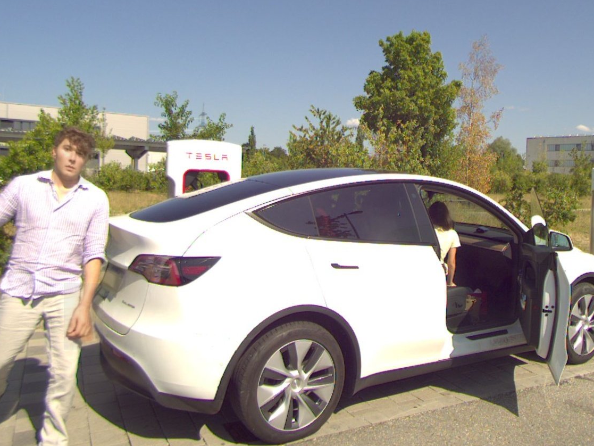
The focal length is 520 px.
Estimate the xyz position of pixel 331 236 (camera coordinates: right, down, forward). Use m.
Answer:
(0.23, 0.08, 3.41)

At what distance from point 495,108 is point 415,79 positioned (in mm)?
16827

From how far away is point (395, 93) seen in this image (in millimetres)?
13141

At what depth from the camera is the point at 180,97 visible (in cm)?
779

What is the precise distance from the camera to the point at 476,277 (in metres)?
4.85

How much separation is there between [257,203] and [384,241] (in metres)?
0.92

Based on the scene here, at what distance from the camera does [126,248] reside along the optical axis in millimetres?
3174

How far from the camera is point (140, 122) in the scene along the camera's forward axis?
6764cm

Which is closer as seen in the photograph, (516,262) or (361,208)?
(516,262)

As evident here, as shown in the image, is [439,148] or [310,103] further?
[310,103]

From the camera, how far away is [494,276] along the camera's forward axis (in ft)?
15.4

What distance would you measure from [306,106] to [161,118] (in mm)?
25441

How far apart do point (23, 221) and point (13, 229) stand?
0.07m

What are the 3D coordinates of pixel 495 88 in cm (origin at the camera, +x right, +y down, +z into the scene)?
(1158, -755, 2927)

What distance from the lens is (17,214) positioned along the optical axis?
304 cm

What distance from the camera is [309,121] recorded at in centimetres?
3344

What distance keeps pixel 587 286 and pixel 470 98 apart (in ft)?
86.8

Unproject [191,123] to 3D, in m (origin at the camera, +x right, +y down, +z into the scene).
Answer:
(-1.52, -1.41, 7.76)

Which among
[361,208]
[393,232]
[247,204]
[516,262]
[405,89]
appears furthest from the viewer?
[405,89]

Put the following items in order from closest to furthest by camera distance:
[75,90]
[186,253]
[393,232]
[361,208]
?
[186,253] → [393,232] → [361,208] → [75,90]

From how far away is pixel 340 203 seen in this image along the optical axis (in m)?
4.43

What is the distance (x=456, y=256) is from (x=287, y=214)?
2.01m

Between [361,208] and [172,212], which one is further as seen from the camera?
[361,208]
